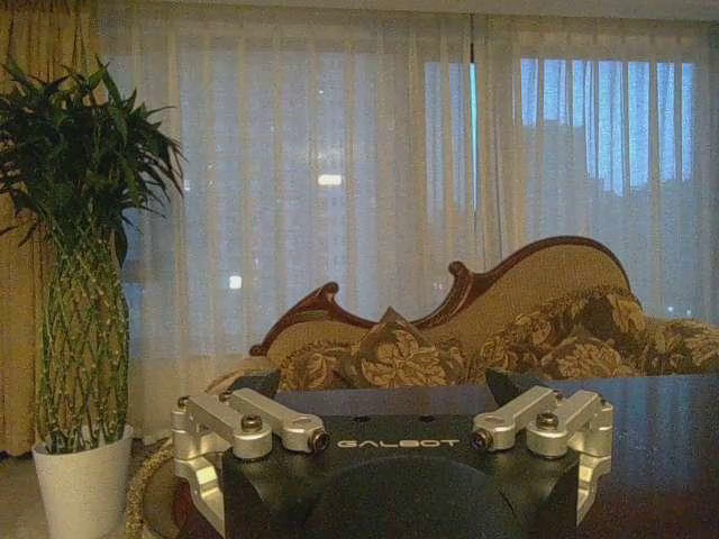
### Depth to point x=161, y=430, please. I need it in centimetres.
I'd say 244 centimetres.

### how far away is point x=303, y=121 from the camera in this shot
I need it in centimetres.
It's about 248 centimetres away.

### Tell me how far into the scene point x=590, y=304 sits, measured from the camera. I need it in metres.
The camera is 1.73 metres from point x=590, y=304.

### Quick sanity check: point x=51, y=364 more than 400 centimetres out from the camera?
No

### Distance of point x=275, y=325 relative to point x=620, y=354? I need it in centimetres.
That's roughly 135 centimetres.

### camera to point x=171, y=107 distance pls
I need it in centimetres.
Estimated at 227 centimetres.

